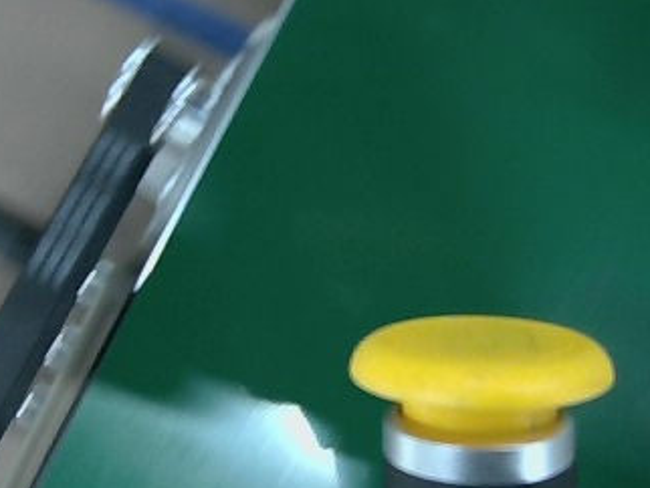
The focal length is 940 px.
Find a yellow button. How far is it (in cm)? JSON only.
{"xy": [483, 380], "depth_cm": 12.6}
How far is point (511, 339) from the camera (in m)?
0.13
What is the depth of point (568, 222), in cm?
19.1
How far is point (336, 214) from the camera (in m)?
0.19
